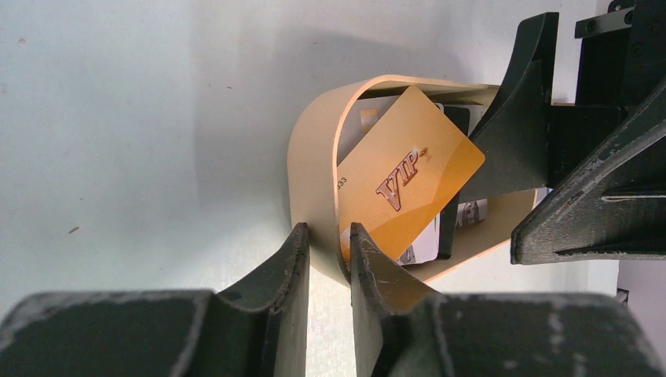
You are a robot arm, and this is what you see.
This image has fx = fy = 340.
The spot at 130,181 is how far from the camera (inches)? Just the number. 5.0
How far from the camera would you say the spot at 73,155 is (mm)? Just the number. 115
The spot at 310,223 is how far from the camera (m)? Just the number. 0.144
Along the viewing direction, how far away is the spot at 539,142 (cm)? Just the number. 19.7
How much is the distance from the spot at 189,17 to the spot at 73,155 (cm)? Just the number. 6.8
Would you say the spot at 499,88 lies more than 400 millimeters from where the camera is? no
